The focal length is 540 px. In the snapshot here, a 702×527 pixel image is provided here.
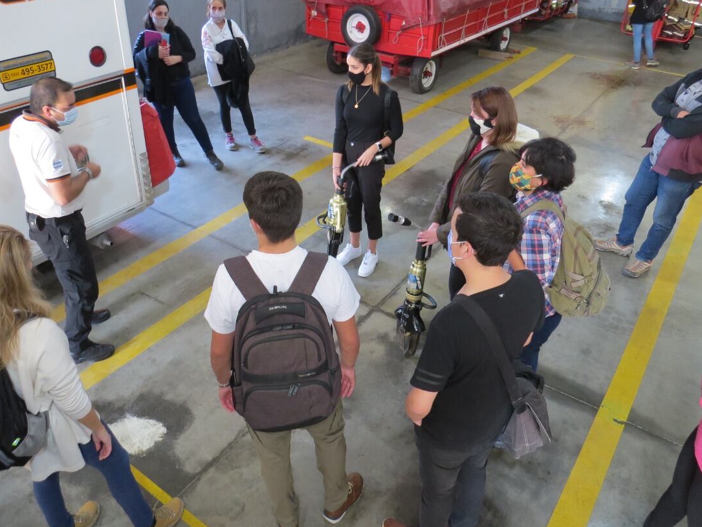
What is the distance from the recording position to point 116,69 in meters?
3.91

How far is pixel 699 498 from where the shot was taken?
2179 mm

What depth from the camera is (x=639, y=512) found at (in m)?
3.05

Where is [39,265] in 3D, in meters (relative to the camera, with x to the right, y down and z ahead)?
(-2.63, 0.02, 4.48)

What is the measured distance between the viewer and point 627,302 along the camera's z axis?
4.64 m

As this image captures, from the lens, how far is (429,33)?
7.81 m

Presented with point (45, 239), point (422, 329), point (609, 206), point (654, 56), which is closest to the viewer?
point (45, 239)

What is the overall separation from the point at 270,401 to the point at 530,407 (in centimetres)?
106

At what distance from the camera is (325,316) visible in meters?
1.99

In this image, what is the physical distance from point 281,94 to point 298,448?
6580 mm

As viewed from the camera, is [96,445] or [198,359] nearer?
[96,445]

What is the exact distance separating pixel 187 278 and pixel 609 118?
6788 millimetres

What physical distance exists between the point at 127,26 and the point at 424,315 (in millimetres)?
3071

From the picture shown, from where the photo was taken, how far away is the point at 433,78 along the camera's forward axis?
8946 millimetres

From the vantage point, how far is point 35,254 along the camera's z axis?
3.82 meters

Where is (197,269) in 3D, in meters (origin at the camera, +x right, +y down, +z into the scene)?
(-1.34, 0.05, 4.73)

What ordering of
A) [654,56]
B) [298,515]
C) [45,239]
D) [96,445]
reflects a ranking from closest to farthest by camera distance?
[96,445], [298,515], [45,239], [654,56]

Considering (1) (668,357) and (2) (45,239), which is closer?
(2) (45,239)

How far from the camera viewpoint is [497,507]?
3.00 metres

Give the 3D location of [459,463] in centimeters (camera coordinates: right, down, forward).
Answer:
(43, 81, 224)

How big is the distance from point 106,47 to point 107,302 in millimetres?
1933

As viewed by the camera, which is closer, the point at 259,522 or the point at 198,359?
the point at 259,522

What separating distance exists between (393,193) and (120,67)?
3.09m
